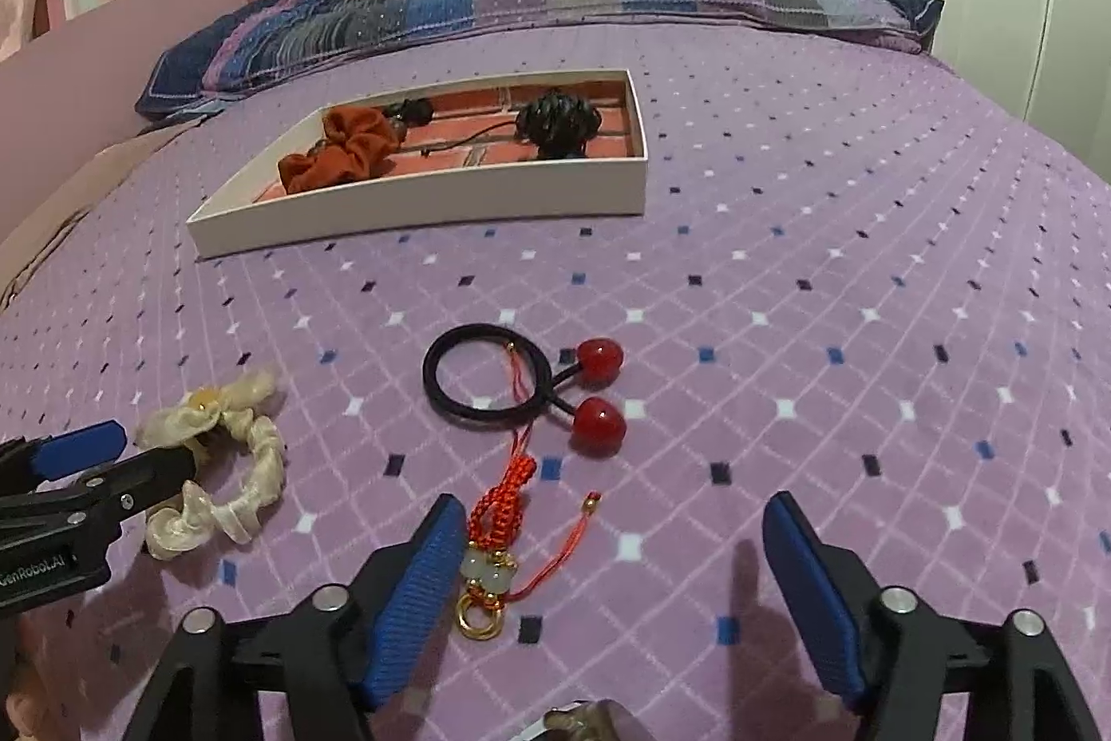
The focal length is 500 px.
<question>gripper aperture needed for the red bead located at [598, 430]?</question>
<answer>Approximately 0.6in.</answer>
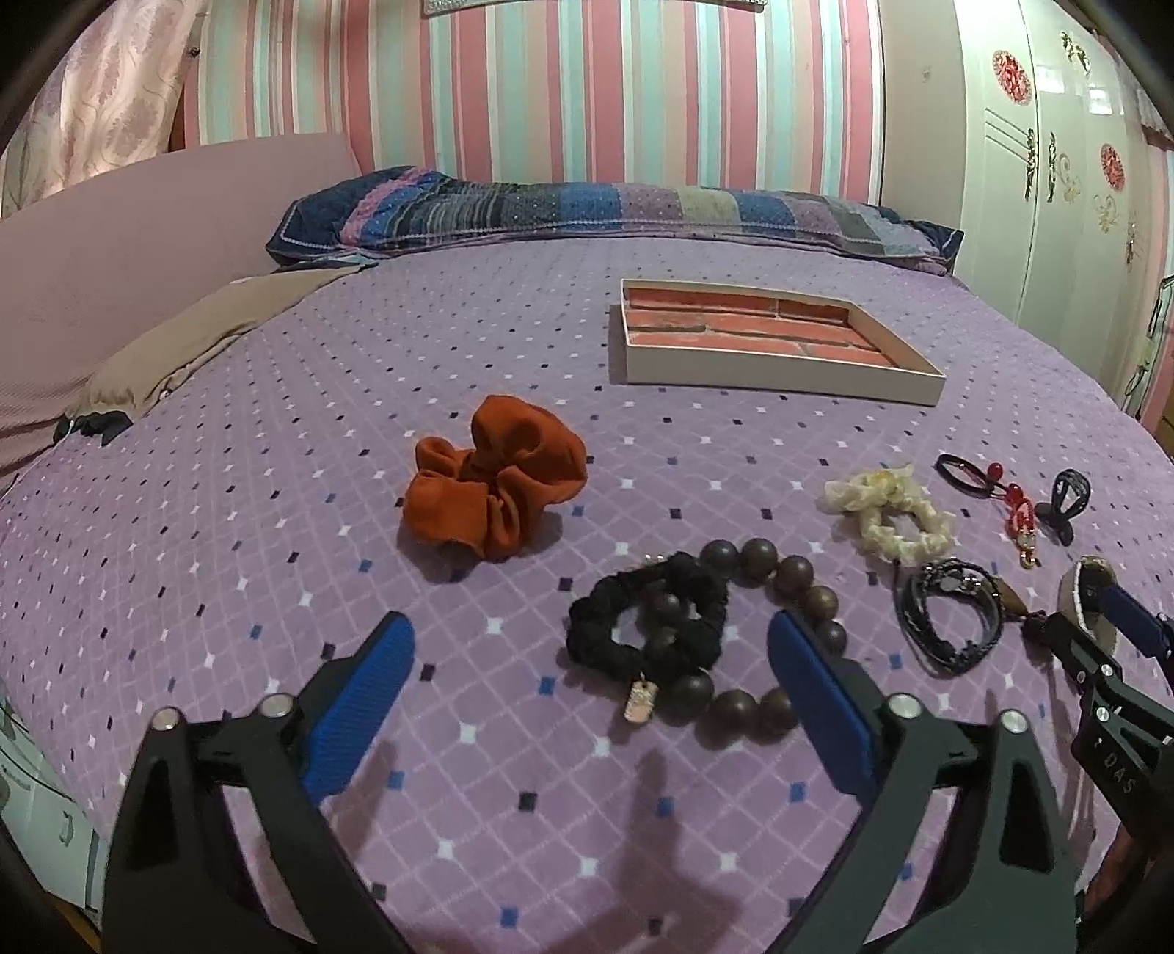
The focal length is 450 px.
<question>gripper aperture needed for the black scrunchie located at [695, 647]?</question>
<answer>Approximately 2.6in.</answer>
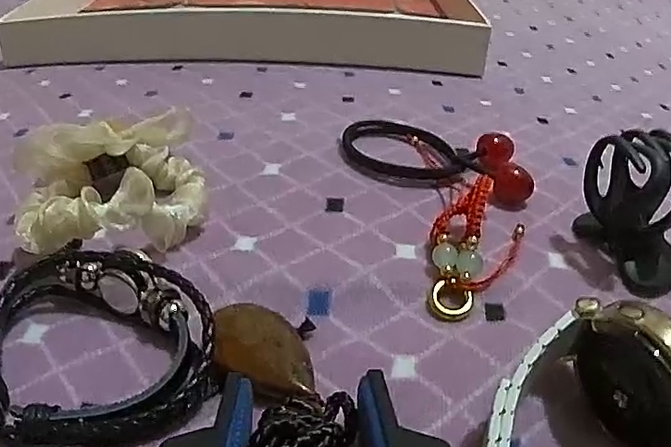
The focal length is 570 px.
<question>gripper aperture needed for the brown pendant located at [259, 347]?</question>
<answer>Approximately 0.9in.</answer>
